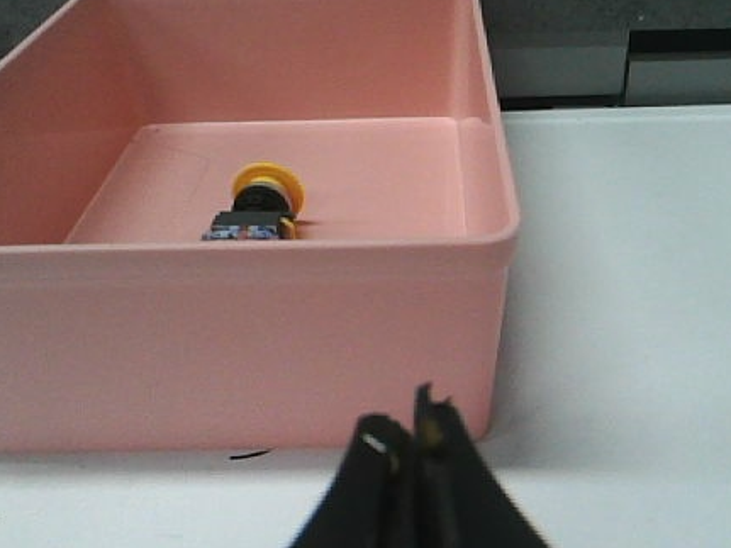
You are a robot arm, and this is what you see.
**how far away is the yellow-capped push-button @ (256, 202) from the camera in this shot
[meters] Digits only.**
0.427

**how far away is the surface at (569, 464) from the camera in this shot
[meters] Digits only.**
0.318

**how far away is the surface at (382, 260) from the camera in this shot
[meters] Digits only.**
0.268

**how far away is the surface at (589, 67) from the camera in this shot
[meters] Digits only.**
0.570

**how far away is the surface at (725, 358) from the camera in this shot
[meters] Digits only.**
0.360

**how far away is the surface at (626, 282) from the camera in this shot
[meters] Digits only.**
0.409

